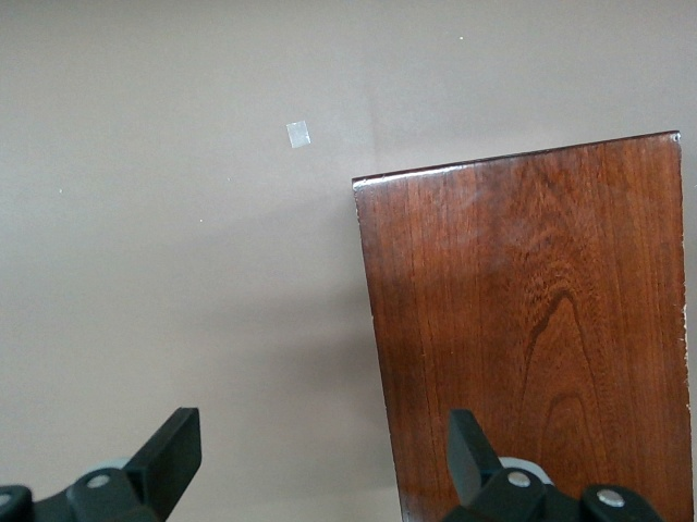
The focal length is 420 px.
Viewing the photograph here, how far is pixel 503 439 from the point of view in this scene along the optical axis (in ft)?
1.190

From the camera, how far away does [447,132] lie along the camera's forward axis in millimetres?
527

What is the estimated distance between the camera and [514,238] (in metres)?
0.337

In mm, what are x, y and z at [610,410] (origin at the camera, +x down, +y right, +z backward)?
(124, 221, -358)

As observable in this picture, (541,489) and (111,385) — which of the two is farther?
(111,385)

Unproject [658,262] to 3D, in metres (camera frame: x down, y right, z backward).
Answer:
(-0.002, 0.248, -0.338)

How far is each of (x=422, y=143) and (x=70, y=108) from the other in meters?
0.442

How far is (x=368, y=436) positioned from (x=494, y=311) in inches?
12.82

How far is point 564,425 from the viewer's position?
36.1cm

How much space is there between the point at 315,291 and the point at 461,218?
0.269 m

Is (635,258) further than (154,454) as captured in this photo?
Yes

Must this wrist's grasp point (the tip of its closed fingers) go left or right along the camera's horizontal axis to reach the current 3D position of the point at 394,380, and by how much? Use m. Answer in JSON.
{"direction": "right", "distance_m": 0.046}

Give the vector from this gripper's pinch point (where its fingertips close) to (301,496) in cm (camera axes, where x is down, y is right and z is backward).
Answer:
(26.8, -6.2, -43.4)

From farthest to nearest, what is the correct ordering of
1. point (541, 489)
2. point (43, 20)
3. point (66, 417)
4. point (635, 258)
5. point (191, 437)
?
point (66, 417) → point (43, 20) → point (635, 258) → point (191, 437) → point (541, 489)

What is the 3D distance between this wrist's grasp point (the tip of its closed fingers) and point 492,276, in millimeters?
223

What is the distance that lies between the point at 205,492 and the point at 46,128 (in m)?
0.532

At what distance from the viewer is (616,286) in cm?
34.2

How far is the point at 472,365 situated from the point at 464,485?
233mm

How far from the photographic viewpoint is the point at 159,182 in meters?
0.536

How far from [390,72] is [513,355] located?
36.4 centimetres

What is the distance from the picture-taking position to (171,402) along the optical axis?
57.9 cm

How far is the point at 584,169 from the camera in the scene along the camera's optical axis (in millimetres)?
329

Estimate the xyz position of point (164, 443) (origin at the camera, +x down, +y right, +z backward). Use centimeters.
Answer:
(5.4, -5.6, -12.6)

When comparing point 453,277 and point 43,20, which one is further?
point 43,20

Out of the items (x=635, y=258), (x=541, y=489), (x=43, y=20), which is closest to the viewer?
(x=541, y=489)

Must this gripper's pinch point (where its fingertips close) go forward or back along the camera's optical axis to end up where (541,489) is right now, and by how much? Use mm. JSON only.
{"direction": "back", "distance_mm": 63}

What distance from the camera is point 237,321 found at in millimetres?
562
